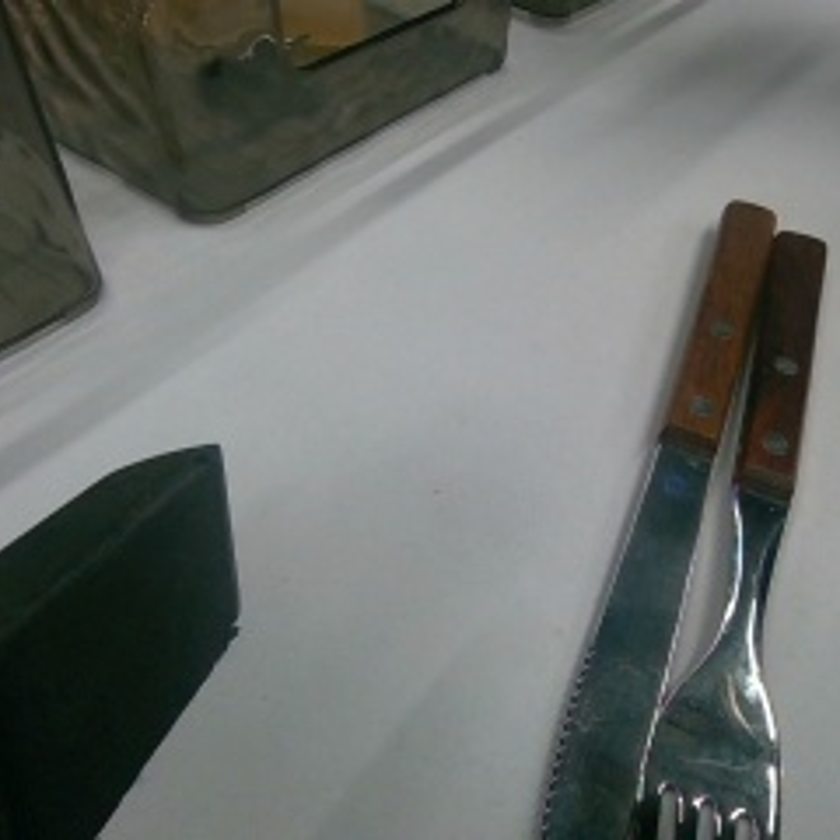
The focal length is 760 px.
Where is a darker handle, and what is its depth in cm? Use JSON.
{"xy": [747, 232], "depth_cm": 22.0}
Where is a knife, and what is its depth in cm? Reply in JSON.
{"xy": [628, 656], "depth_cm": 14.0}
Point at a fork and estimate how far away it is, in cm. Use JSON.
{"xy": [708, 778], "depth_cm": 12.8}
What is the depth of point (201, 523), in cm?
7.8
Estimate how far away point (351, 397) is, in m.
0.18
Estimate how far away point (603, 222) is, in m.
0.24
